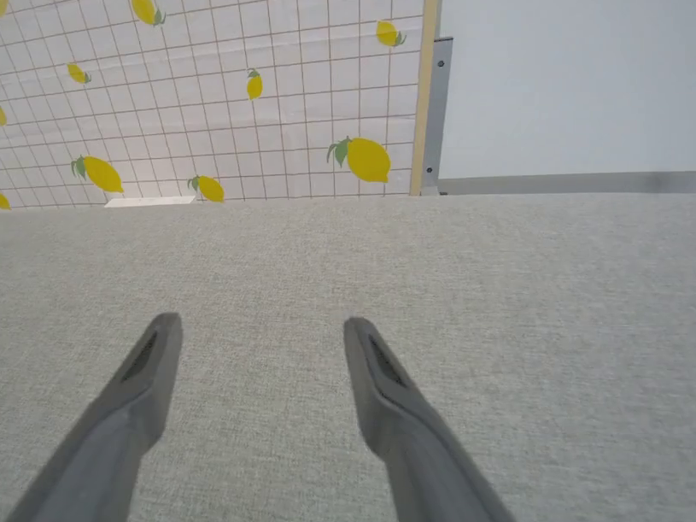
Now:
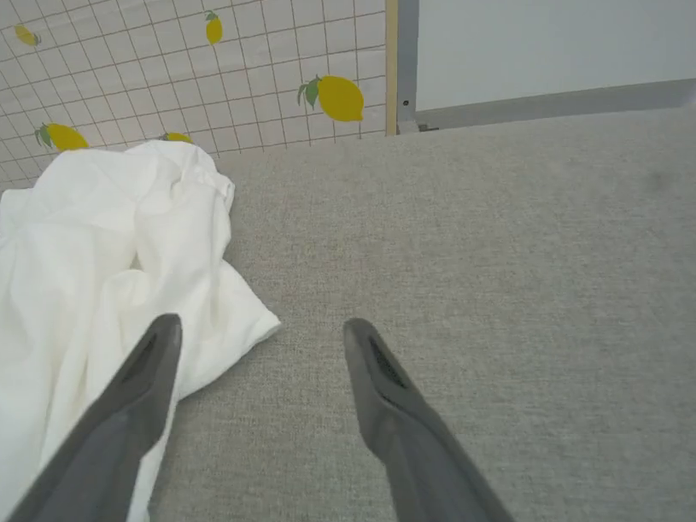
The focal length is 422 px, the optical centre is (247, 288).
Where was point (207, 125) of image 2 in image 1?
[237, 172]
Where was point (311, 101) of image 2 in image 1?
[339, 159]
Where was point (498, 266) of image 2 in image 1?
[544, 327]
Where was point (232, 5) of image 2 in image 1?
[274, 66]
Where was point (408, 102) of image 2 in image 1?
[432, 170]
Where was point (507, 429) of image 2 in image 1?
[562, 493]
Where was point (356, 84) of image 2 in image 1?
[384, 147]
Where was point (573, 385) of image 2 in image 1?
[628, 454]
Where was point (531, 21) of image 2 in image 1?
[556, 105]
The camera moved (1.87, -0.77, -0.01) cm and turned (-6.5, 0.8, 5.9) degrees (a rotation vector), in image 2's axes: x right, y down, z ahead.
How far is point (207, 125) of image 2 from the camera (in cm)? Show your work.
In image 1: (237, 172)
Lens distortion: small
With the camera's turn undone = (237, 172) rotated by (6.5, -0.8, -5.9) degrees = (216, 121)
Shift in x = 216 - 207 = 9 px, too small to triangulate
Estimated depth ≈ 85.7 cm
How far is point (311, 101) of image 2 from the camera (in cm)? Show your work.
In image 1: (339, 159)
Lens distortion: small
With the camera's turn undone = (339, 159) rotated by (6.5, -0.8, -5.9) degrees = (320, 96)
Shift in x = 320 - 311 = 9 px, too small to triangulate
Estimated depth ≈ 79.1 cm
